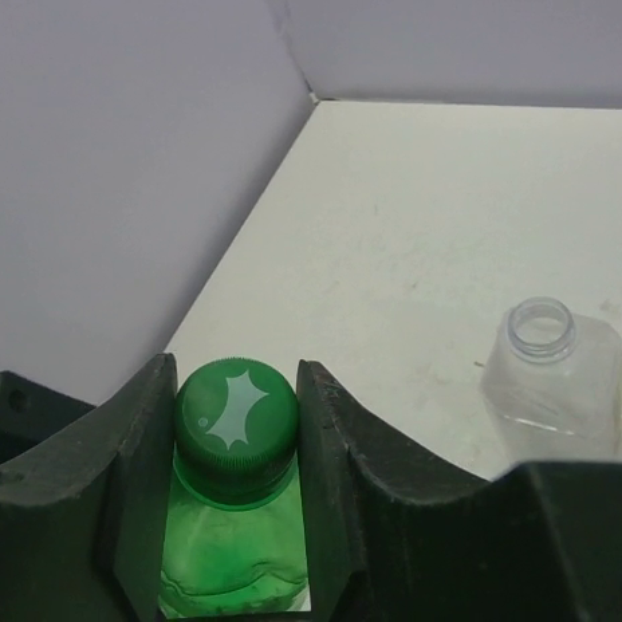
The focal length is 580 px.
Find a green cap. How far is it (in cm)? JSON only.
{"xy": [237, 406], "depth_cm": 13.2}
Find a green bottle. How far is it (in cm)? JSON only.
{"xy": [233, 561], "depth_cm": 16.2}
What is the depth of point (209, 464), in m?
0.127
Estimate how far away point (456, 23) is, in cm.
68.4
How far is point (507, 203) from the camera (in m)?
0.664
